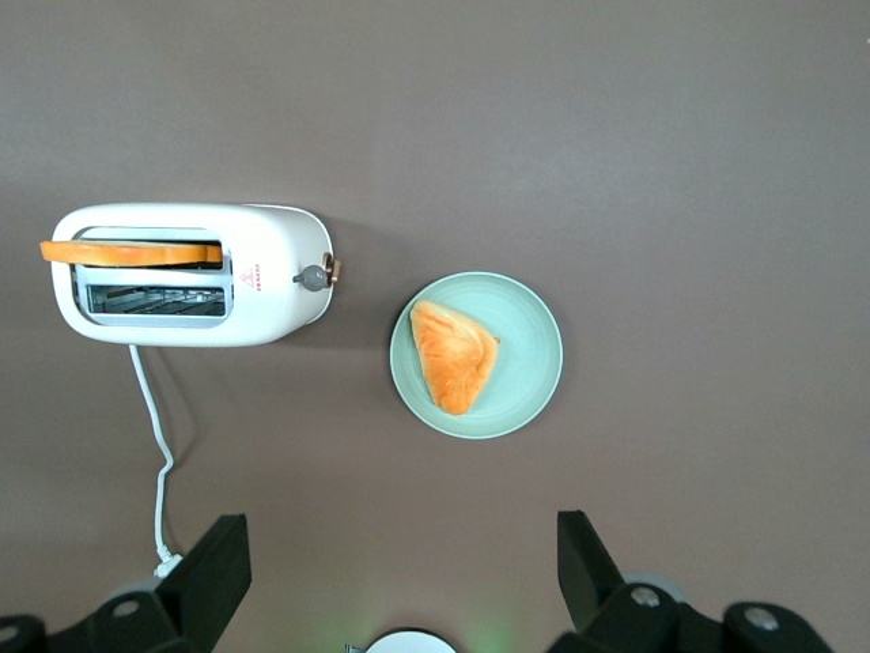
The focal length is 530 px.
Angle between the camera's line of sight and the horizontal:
80 degrees
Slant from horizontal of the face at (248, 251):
5 degrees
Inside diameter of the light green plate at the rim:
0.19 metres
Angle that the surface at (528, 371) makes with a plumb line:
80 degrees
